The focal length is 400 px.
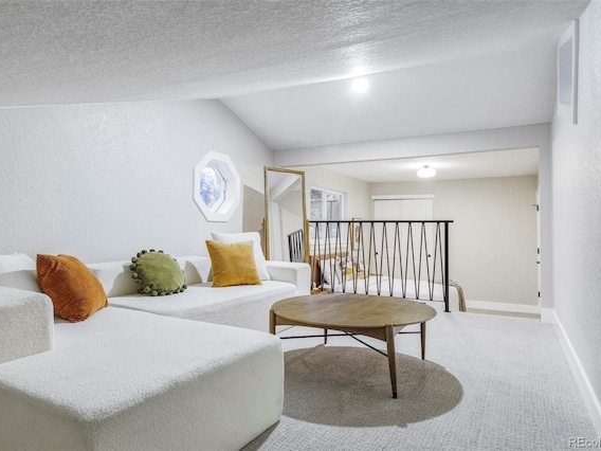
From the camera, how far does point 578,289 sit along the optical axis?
8.20 feet

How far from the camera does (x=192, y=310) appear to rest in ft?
8.99

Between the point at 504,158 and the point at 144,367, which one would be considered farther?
the point at 504,158

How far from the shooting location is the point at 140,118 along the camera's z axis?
3.70m

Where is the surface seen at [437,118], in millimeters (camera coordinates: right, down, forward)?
(1464, -1149, 4297)

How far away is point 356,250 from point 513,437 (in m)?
6.79

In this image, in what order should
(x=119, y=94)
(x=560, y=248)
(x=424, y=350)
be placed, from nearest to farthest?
1. (x=119, y=94)
2. (x=424, y=350)
3. (x=560, y=248)

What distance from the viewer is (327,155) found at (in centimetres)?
524

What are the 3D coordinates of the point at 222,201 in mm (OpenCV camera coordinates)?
(-940, -288, 4835)

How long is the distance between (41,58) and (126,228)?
101 inches

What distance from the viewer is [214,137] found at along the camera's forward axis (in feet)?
15.0

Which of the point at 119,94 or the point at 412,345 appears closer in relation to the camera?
the point at 119,94

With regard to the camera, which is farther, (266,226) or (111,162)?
(266,226)

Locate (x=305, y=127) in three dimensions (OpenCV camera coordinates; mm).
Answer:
(57, -1204, 4930)

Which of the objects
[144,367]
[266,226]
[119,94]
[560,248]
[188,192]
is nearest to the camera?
[144,367]

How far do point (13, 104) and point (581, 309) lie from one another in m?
3.34

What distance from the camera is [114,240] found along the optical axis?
11.4 feet

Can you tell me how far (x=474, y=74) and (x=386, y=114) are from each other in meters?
1.04

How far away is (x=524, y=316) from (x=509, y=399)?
5795mm

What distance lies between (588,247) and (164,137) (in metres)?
3.54

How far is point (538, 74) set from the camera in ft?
11.2

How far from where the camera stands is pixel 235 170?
485cm

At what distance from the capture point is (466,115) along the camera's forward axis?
418 centimetres
